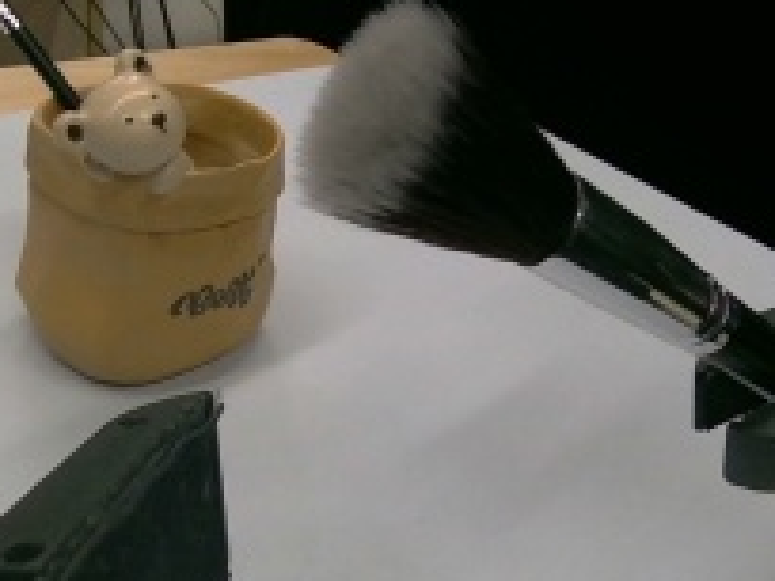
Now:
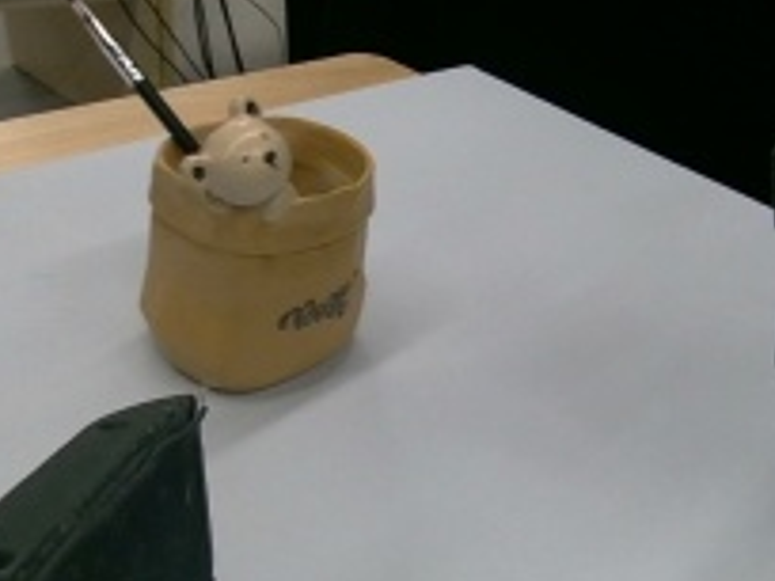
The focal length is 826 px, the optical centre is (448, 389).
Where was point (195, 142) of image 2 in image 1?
[78, 100]
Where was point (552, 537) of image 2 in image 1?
[465, 551]
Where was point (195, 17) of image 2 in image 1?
out of view
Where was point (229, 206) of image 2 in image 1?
[113, 174]
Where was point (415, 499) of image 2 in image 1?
[317, 507]
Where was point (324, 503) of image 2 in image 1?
hidden
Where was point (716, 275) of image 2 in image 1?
hidden
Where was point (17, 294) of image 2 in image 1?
out of view
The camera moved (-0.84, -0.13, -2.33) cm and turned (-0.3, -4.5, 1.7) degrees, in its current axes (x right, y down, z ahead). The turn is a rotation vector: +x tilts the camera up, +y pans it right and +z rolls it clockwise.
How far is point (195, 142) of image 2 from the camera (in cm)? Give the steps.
In image 1: (78, 100)
Lens distortion: small
With the camera's turn undone = (78, 100) rotated by (0.3, 4.5, -1.7) degrees = (145, 114)
Parallax in x = 145 - 195 = -50 px
Pixels from centre = 145 - 448 = -303 px
Depth = (focal length * move right - pixels from centre * move ahead) / parallax = (826 * (-0.84) - (-303) * (-2.33)) / (-50) = (-693.84 - 705.99) / (-50) = -1399.83 / (-50) = 28.0 cm
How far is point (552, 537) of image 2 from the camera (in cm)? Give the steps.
In image 1: (465, 551)
Lens distortion: small
With the camera's turn undone = (465, 551) rotated by (0.3, 4.5, -1.7) degrees = (535, 546)
Parallax in x = 535 - 552 = -17 px
Pixels from centre = 535 - 448 = 87 px
Depth = (focal length * move right - pixels from centre * move ahead) / parallax = (826 * (-0.84) - 87 * (-2.33)) / (-17) = (-693.84 - (-202.71)) / (-17) = -491.13 / (-17) = 28.9 cm
